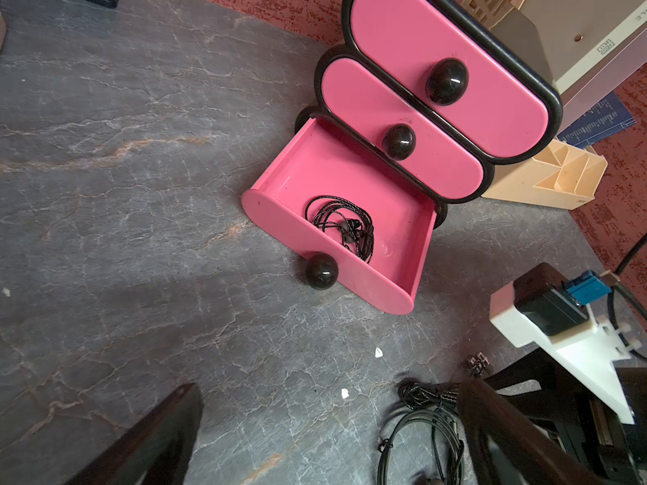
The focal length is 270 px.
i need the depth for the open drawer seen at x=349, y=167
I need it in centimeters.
About 32.6 centimeters.
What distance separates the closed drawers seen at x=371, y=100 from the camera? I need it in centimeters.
About 24.9 centimeters.
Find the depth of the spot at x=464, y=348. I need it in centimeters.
Around 29.8 centimeters.
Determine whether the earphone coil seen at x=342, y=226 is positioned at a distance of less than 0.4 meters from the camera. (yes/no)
Yes
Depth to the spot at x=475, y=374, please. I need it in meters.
Its depth is about 0.286 meters.
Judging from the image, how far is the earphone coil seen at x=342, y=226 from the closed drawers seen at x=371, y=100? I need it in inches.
Approximately 4.5 inches.
